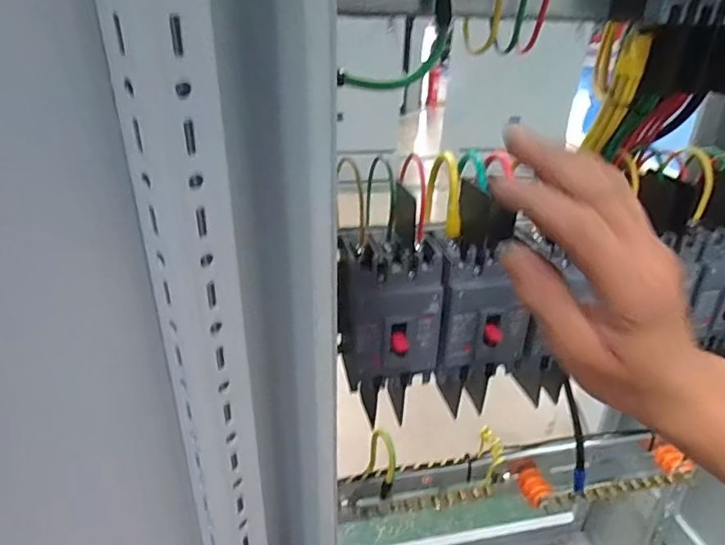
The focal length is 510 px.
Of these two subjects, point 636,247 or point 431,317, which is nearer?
point 636,247

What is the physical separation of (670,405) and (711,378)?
3.2 cm

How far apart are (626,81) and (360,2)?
0.215m

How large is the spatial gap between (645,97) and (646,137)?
0.170ft

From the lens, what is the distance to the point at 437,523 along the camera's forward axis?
100.6 cm

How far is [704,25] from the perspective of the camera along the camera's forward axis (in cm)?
36.2

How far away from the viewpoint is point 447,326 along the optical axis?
424 millimetres

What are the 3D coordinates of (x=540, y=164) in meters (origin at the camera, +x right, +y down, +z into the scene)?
(0.092, -0.056, 0.262)

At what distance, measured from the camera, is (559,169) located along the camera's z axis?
0.859 feet

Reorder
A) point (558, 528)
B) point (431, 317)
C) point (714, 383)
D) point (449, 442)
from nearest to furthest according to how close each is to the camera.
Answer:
point (714, 383) < point (431, 317) < point (449, 442) < point (558, 528)

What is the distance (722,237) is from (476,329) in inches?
9.59

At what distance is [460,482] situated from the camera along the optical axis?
0.619 m

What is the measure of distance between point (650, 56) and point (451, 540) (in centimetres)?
89.7

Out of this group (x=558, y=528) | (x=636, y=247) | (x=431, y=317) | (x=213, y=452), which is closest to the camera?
(x=213, y=452)

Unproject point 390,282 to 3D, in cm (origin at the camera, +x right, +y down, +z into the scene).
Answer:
(2.3, 0.8, 40.6)

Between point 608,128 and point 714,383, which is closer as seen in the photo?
point 714,383

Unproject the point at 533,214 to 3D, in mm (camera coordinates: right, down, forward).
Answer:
(83, -28, 247)

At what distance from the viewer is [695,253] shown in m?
0.452

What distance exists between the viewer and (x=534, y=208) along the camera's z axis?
0.805 feet

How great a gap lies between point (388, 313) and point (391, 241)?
0.205ft

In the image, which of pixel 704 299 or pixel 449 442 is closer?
pixel 704 299

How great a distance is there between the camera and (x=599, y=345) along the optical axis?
0.854ft

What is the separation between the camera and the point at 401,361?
430 mm
